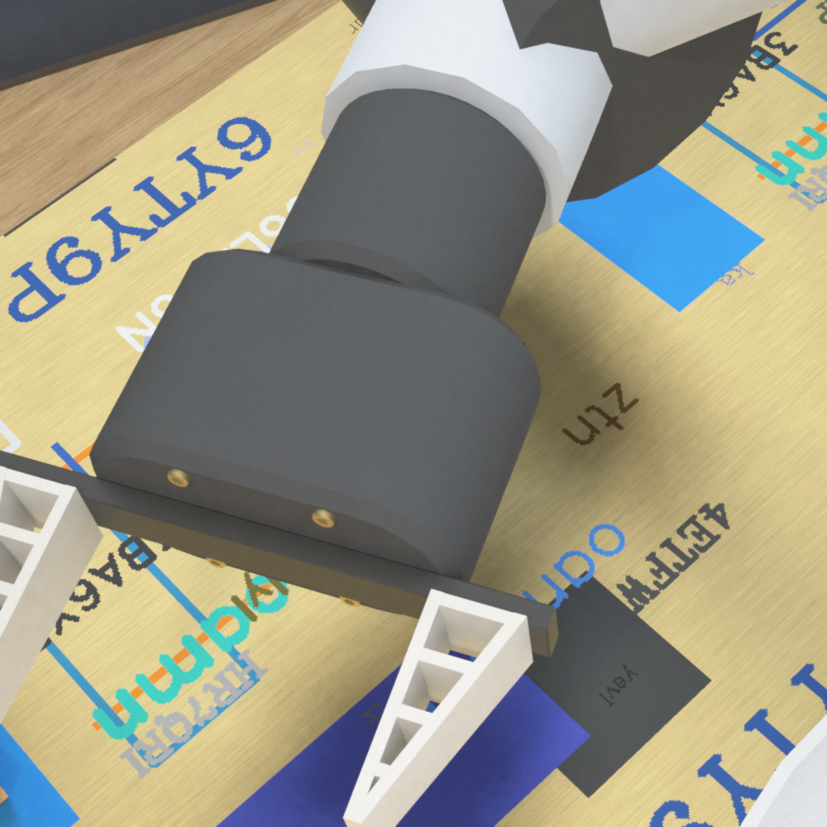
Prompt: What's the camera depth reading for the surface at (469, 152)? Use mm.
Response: Looking through the camera, the surface at (469, 152) is about 388mm away.

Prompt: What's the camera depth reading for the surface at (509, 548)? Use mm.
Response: Looking through the camera, the surface at (509, 548) is about 481mm away.

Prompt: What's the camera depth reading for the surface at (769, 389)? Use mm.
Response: Looking through the camera, the surface at (769, 389) is about 503mm away.

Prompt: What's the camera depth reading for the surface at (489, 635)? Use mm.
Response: Looking through the camera, the surface at (489, 635) is about 345mm away.

